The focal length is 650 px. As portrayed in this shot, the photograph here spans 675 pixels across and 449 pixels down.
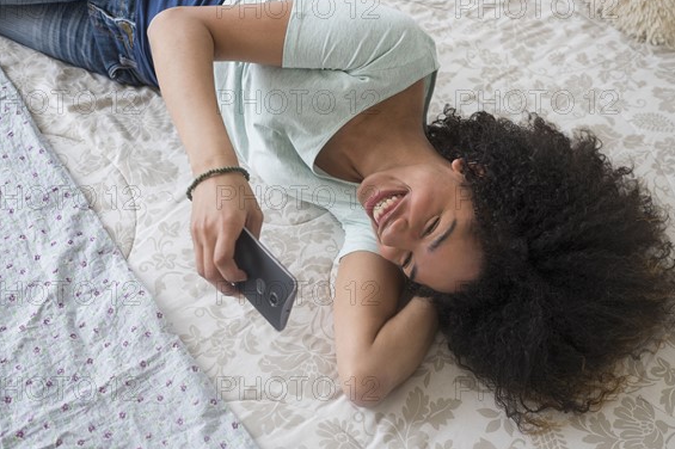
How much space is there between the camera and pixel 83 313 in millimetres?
1023

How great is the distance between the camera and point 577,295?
2.87 feet

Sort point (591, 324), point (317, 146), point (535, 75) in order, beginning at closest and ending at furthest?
1. point (591, 324)
2. point (317, 146)
3. point (535, 75)

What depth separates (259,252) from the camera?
31.9 inches

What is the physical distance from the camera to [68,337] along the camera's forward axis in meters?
0.99

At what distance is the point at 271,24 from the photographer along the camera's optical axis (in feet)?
3.31

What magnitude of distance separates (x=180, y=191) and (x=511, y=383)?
659mm

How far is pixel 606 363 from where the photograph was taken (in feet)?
3.05

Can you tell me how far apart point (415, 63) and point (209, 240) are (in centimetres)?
45

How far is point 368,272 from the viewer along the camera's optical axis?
1029 millimetres

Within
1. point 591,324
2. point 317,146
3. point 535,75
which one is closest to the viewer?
point 591,324

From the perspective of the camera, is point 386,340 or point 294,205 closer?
point 386,340

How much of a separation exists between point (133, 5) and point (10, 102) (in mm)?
308

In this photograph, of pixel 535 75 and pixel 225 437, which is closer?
pixel 225 437

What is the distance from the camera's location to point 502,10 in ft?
5.02

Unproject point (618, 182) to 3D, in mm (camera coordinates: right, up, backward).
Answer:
(444, 67, -1040)

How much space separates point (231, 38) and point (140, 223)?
364 millimetres

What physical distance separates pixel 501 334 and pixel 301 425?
31 cm

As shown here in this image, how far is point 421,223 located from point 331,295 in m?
0.26

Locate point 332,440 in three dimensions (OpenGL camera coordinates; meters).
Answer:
(-0.01, -0.30, -0.92)

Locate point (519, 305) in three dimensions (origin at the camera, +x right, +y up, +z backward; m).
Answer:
(0.25, -0.11, -0.89)

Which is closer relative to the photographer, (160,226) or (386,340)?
(386,340)

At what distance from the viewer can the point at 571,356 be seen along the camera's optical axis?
2.94 ft
